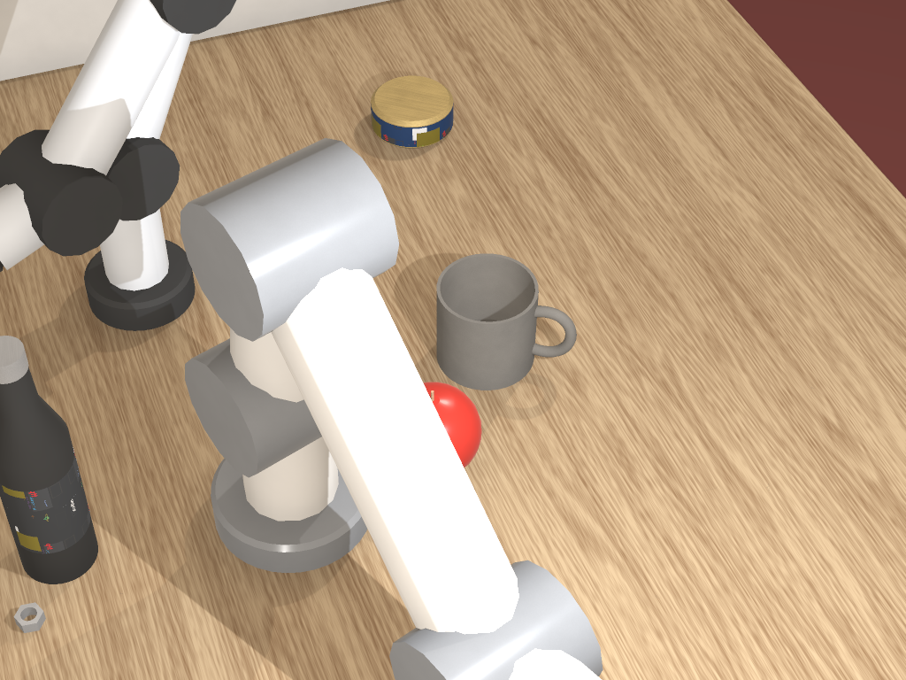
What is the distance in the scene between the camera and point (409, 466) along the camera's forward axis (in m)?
0.991

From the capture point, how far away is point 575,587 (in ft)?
3.959

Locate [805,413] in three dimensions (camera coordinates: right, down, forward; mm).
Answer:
(305, 63, 1336)

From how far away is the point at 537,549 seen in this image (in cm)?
123.2

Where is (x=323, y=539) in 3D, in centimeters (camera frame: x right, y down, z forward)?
(-10.0, 15.4, 119.5)

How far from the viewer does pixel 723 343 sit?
139.4 centimetres

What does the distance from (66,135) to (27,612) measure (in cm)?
37.5

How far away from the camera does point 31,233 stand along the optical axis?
1.239 m

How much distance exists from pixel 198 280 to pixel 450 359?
360mm

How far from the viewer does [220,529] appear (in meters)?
1.219

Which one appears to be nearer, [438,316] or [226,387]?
[226,387]

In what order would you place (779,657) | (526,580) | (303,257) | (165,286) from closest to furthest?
(303,257), (526,580), (779,657), (165,286)

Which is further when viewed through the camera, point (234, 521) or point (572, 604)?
point (234, 521)

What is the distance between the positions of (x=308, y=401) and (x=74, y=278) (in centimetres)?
51.9

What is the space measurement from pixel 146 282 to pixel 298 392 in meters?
0.343

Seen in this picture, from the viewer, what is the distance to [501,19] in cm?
174.9

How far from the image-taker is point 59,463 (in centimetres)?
112.1
